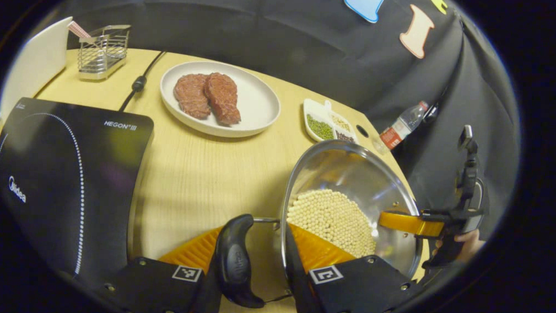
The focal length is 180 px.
Depth estimate for the spot at pixel (268, 66), please. Measure in mm. A rough figure will do. Reply in plain English. 458 mm.
Is the separation between the black handle at (235, 261) and the camera under 38 mm? Return a boolean. False
distance from camera to the steel pot at (346, 173), in mm? A rough figure will do. Reply in plain English. Its depth is about 257 mm.
Report the depth value at the spot at pixel (262, 40). Measure in mm. A rough figure will do. Reply in plain English. 377 mm or so.
Give me the range from the camera to the spot at pixel (331, 173). Measure in mm. A rough figure will do. Reply in plain English. It's roughly 249 mm from the lens.
what is distance of the spot at pixel (249, 143) to the camera
Measure in mm. A rough figure will do. Reply in plain English. Somewhere near 254 mm.
Estimate depth: the spot at pixel (174, 232). Measure in mm. A rough figure will do. Reply in plain English. Roughly 132 mm.
distance camera the spot at pixel (295, 154)
Measure in mm. A rough figure will do. Reply in plain English. Close to 289 mm.
